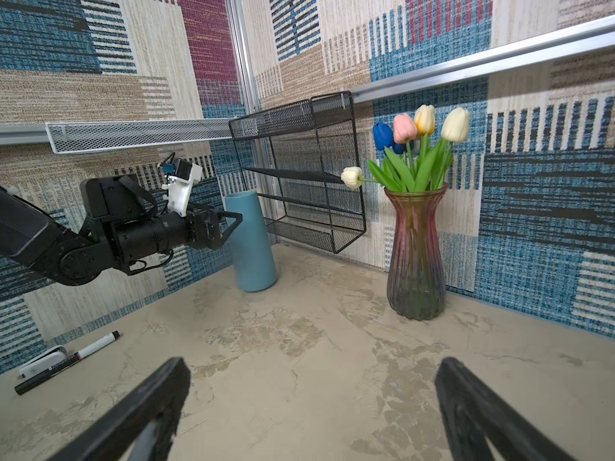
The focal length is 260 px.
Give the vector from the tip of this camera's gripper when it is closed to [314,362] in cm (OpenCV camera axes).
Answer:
(1.0, 14.4, 31.2)

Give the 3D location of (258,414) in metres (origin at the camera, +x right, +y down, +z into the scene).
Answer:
(-0.063, 0.225, 0.343)

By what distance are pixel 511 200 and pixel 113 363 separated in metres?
0.75

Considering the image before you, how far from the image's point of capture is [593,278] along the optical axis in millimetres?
390

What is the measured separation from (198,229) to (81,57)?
45.7 cm

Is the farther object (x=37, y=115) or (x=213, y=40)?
(x=213, y=40)

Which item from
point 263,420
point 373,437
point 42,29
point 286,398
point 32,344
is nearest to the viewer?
point 373,437

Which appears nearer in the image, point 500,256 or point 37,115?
point 500,256

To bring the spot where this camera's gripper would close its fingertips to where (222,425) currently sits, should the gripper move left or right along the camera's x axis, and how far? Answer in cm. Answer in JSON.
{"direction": "left", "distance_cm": 10.9}

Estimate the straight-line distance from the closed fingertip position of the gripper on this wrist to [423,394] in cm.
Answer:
31.8

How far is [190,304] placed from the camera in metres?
0.62

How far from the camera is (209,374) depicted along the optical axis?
1.368 feet

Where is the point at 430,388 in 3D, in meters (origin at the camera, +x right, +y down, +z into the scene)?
(0.162, 0.194, 0.339)

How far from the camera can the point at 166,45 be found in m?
0.66

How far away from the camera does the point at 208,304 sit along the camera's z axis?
606mm

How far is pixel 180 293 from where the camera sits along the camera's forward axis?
67.8 centimetres

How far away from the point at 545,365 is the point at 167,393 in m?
0.46

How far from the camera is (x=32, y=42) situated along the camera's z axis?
0.51 m

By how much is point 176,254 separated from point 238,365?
438 millimetres

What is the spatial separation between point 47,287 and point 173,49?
60.3cm

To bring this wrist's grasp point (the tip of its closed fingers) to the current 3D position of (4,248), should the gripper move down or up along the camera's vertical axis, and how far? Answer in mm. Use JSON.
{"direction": "up", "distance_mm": 31}

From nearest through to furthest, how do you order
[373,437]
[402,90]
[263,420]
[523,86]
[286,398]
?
[373,437], [263,420], [286,398], [523,86], [402,90]

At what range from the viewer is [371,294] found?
0.55 m

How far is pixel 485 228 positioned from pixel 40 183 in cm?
88.9

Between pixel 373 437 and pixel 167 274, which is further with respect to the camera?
pixel 167 274

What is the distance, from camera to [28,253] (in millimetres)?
310

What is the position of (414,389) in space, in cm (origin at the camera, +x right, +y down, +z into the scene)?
(14.2, 19.6, 34.1)
